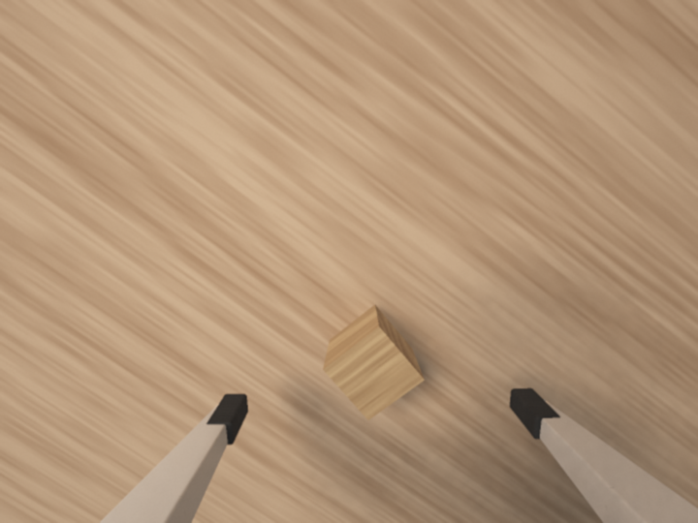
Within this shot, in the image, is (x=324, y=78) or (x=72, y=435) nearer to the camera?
(x=324, y=78)

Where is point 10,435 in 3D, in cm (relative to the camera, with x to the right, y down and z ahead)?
(-16.8, 8.6, 15.4)

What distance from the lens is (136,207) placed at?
13.4cm

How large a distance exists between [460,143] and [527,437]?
137 mm

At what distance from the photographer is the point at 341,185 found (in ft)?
0.425

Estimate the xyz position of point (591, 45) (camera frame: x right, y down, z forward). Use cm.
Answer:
(9.2, -8.2, 11.8)

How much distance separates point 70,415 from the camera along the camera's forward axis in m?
0.151

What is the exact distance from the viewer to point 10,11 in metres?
0.122

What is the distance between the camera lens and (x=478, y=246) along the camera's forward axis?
13.2cm

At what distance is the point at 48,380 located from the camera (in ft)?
0.487

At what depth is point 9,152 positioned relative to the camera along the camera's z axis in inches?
5.17

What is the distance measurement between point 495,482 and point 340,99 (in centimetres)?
18.9

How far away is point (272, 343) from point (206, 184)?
75mm

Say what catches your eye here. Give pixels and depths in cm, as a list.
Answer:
- cube [371,363]: 11.4 cm

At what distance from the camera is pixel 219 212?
0.436 ft

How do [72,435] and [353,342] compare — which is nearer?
[353,342]
